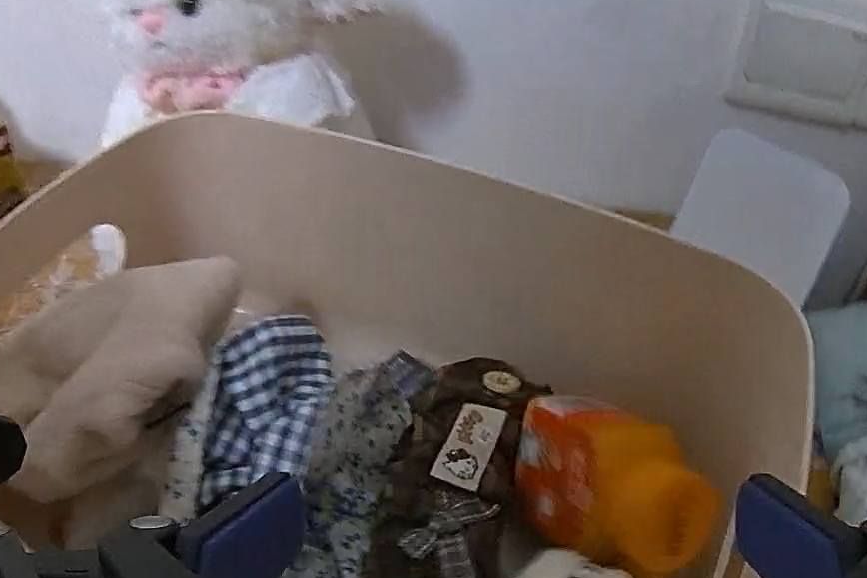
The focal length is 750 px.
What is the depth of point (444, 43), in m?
0.43
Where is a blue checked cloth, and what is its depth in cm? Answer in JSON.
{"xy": [262, 398], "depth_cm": 24.8}
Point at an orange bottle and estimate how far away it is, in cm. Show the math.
Position in the image: (606, 478)
Edges: (521, 449), (713, 528)
Size in pixels = sqrt((713 - 521)^2 + (528 - 449)^2) = 208 px
True size: about 7.8 cm
Distance = focal length * true size / size in pixels = 750 * 7.8 / 208 = 28.1 cm
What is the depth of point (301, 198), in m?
0.33
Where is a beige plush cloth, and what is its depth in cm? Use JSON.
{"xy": [117, 338], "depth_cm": 23.6}
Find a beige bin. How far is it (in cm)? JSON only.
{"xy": [436, 229], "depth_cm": 30.9}
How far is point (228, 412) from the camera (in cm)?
24.5
